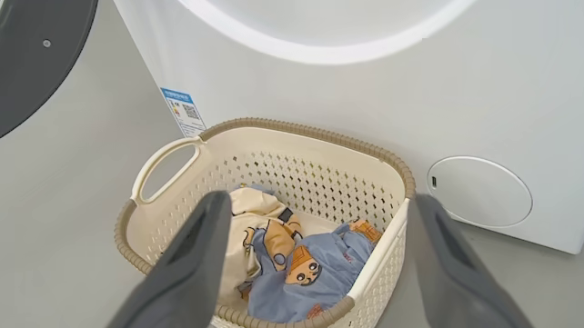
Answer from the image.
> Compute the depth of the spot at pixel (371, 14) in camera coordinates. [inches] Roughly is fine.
About 16 in
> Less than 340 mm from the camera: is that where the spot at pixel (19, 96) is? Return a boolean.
False
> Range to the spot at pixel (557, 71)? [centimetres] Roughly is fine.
About 33 cm
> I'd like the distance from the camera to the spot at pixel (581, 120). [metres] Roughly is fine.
About 0.35 m
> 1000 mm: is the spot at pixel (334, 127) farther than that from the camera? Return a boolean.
False
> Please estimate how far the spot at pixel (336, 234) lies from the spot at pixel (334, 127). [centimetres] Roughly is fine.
About 12 cm
